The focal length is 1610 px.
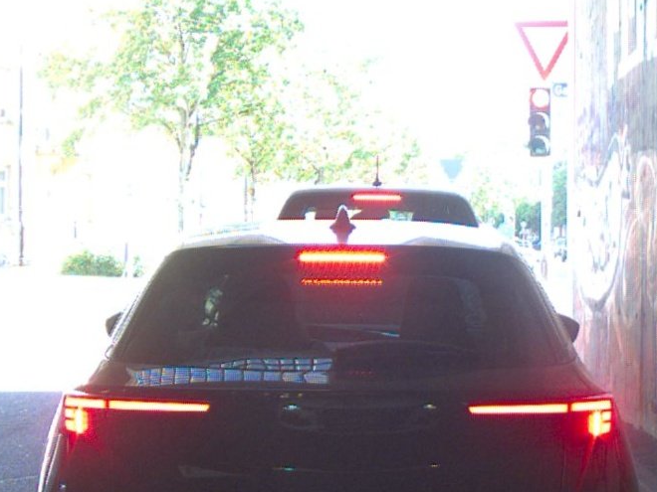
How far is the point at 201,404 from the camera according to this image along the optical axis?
4348 millimetres

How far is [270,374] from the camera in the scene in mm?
4389

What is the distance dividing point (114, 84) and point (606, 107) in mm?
45434

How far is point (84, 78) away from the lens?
183 feet

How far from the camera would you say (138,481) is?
437 centimetres

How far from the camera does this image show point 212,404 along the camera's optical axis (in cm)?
429

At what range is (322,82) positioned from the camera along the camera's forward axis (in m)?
78.2

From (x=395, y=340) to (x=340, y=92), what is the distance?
248ft

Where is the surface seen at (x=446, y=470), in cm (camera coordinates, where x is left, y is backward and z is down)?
(-32, -432, 58)

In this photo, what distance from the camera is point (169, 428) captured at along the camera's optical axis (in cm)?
432

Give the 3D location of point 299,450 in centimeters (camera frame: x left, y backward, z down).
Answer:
(8, -428, 52)

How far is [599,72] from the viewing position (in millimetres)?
14205

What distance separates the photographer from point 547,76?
19521 mm

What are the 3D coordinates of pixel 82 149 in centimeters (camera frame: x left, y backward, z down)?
(1013, -6679, -380)
